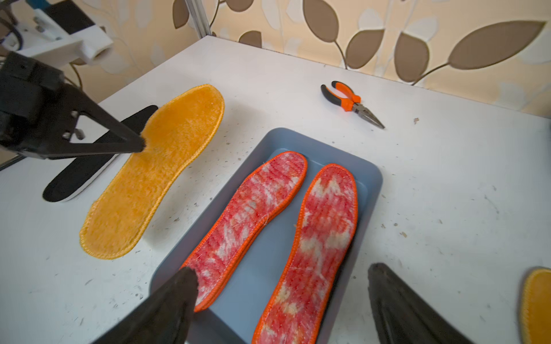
Q: A horizontal line sweeps down the photo from the top edge. Which of the red-speckled insole located at [289, 321] or the black insole located at [71, 178] does it touch first?
A: The black insole.
Q: In a Ken Burns effect going from the black insole located at [71, 178] to the orange-yellow insole located at [180, 128], does the view drift right or left?
A: Right.
Q: If you're looking at the black insole located at [71, 178] in the image and want to look at the orange-yellow insole located at [180, 128] next, which way do you shift your gaze, left or right?
A: Right.
